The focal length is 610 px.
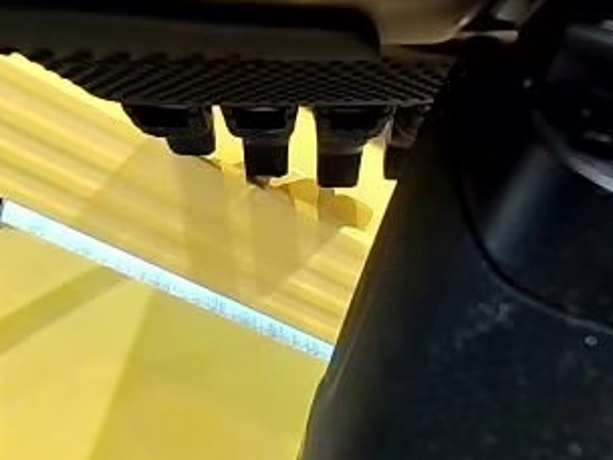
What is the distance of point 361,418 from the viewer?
0.271ft

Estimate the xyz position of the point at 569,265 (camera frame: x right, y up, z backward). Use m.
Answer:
(0.027, -0.004, -0.061)

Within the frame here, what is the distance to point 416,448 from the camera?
0.252 ft

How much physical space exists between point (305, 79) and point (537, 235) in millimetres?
37

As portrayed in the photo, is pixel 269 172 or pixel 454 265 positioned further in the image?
pixel 269 172

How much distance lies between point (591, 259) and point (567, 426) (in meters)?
0.021

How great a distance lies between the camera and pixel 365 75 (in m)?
0.077

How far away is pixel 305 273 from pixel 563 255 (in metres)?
0.118

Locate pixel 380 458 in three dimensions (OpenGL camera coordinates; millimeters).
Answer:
(10, -30, -81)

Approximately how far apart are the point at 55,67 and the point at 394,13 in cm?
4.3

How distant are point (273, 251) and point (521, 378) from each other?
111 mm

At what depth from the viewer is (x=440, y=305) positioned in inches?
2.75

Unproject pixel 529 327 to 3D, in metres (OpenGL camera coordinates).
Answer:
(0.024, -0.011, -0.066)

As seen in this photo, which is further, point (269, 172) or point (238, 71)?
point (269, 172)

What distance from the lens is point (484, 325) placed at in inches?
2.67

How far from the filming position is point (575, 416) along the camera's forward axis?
0.068 meters

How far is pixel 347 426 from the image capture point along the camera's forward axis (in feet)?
0.281

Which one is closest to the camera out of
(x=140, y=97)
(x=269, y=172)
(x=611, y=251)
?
(x=611, y=251)

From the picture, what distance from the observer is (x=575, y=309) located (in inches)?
2.49

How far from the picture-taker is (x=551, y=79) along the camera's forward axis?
0.058m

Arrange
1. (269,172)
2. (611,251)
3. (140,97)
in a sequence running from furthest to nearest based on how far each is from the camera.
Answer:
1. (269,172)
2. (140,97)
3. (611,251)

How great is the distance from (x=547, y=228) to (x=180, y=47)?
0.045 meters
